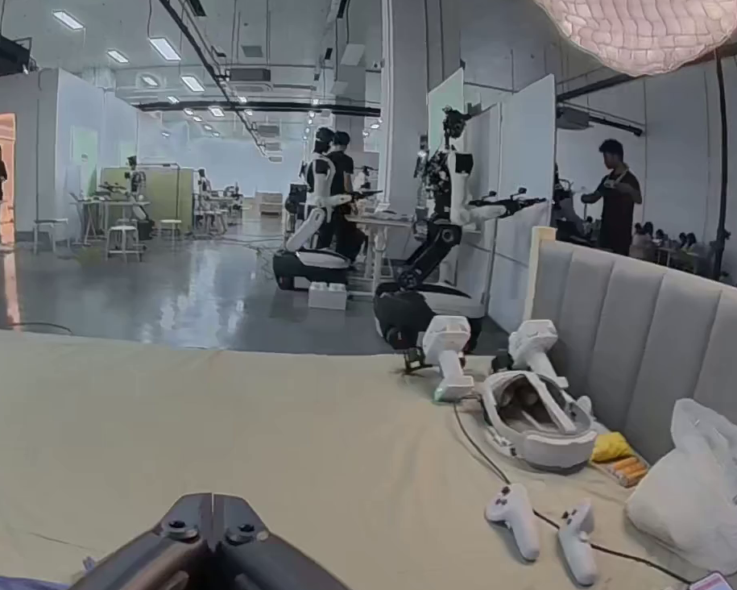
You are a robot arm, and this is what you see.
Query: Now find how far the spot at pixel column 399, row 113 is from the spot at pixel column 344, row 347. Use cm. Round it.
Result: 431 cm
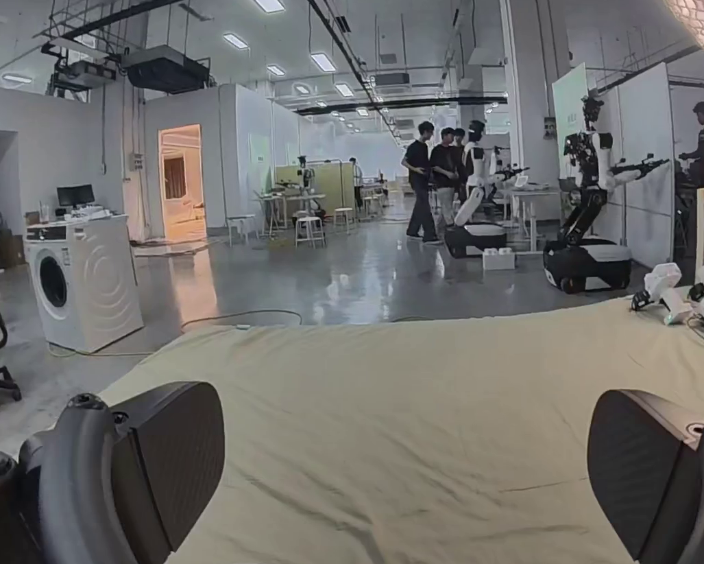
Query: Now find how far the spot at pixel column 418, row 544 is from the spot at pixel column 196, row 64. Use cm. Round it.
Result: 804 cm
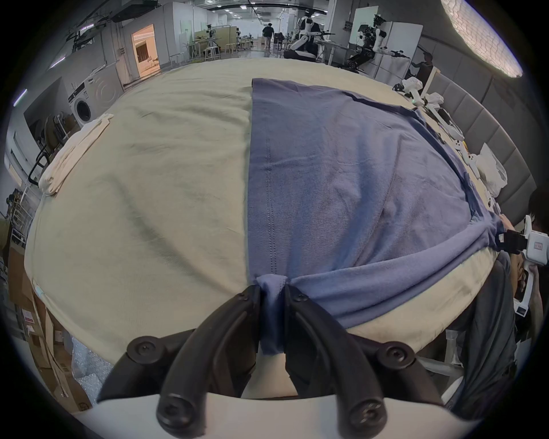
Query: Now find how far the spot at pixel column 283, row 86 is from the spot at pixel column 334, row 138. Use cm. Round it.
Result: 19 cm
